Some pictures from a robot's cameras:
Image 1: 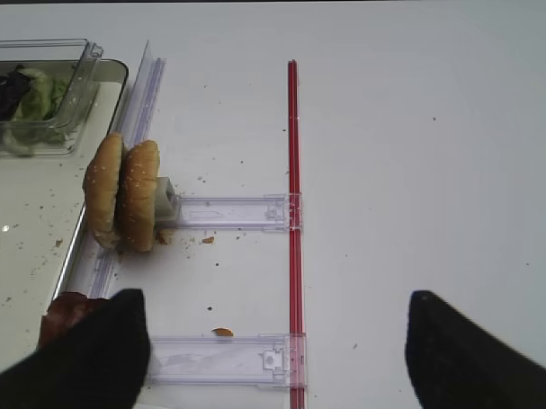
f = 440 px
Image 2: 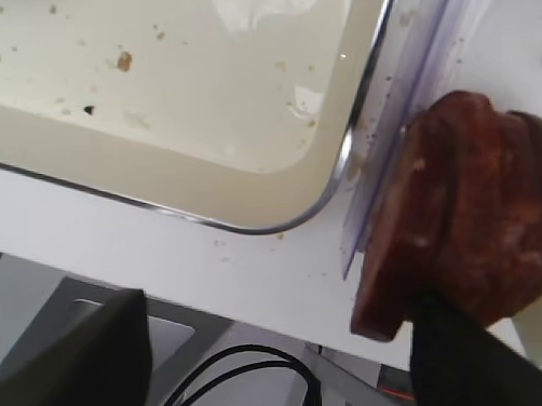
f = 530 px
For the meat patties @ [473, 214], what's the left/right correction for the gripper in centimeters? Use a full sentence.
The lateral offset of the meat patties @ [473, 214] from the gripper fingertips is 4.3 cm to the right.

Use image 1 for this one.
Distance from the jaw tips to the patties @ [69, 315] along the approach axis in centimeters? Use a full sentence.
The approach-axis offset between the TCP and the patties @ [69, 315] is 14.4 cm.

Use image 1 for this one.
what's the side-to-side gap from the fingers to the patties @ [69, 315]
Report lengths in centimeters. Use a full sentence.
The off-center distance of the patties @ [69, 315] from the gripper centerline is 13.5 cm to the left.

